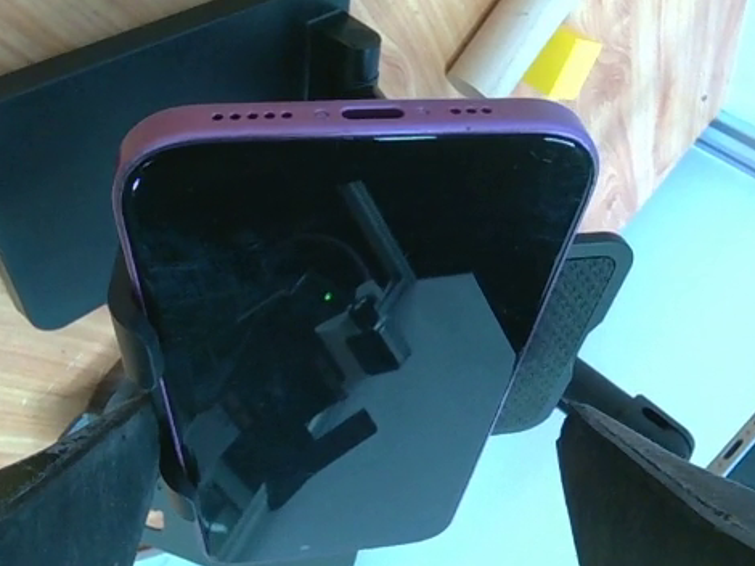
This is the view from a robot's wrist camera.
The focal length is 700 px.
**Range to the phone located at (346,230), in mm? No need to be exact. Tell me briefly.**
Roughly 112 mm.

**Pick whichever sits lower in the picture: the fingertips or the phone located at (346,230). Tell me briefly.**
The fingertips are lower in the picture.

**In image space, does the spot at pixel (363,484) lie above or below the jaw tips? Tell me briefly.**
In the image, the spot at pixel (363,484) is below the jaw tips.

